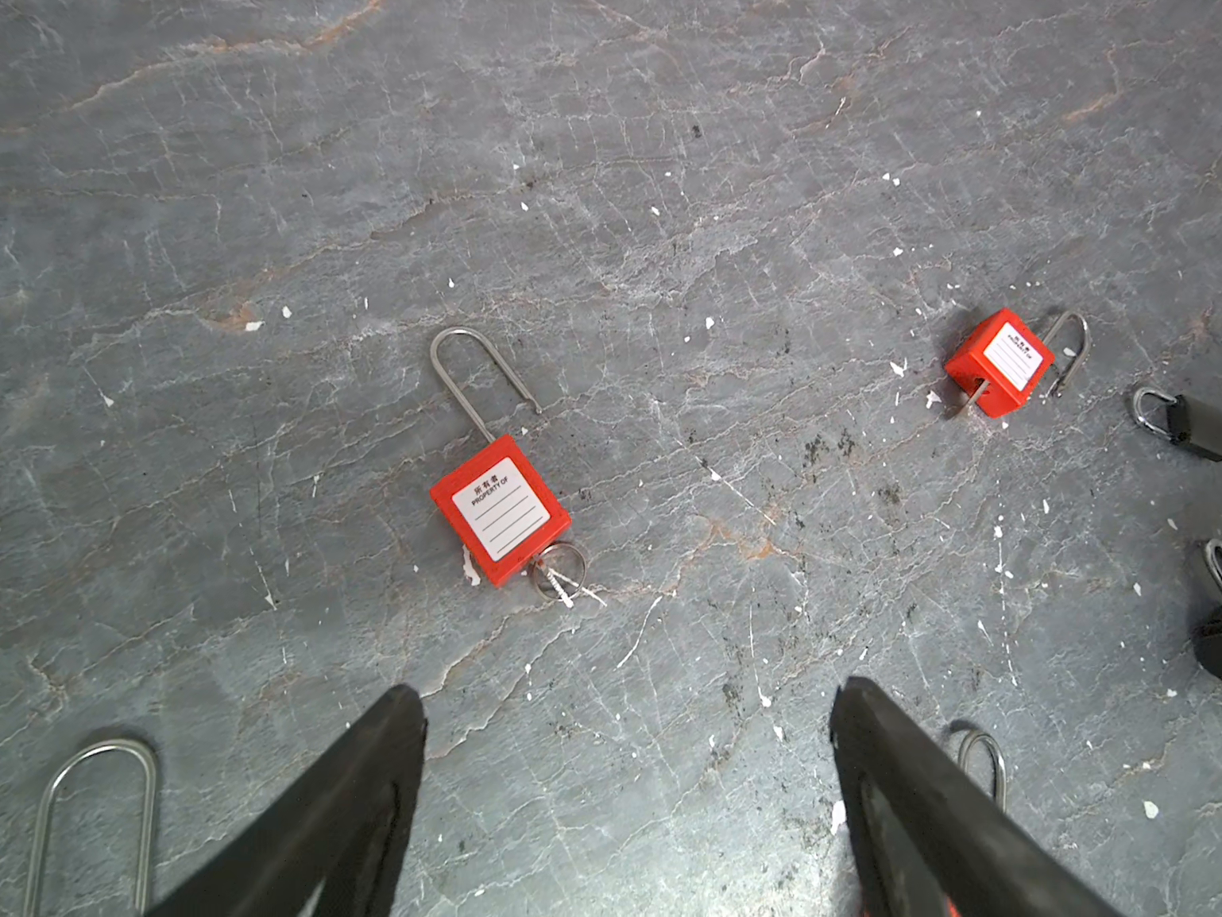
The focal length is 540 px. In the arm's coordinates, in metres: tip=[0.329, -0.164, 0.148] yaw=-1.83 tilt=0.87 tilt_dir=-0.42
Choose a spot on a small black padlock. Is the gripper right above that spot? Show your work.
Small black padlock: at (1201, 431)
Going straight down, the gripper lands at: (563, 681)
Error right in the picture ~ 0.372 m
Error up in the picture ~ 0.121 m
Picture right, in the arm's axes = (cos(yaw), sin(yaw)) = (cos(-1.83), sin(-1.83)) = (-0.256, -0.967)
Picture up, in the arm's axes = (-sin(yaw), cos(yaw)) = (0.967, -0.256)
Move = error right * picture right + error up * picture up = 0.372 * (-0.256, -0.967) + 0.121 * (0.967, -0.256) = (0.022, -0.391) m
Target = tip + move = (0.329, -0.164) + (0.022, -0.391) = (0.351, -0.555) m
Length of the move = sqrt(0.022**2 + (-0.391)**2) = 0.392 m
Lined up (within 0.02 m)? 0.392 >= 0.02, so no
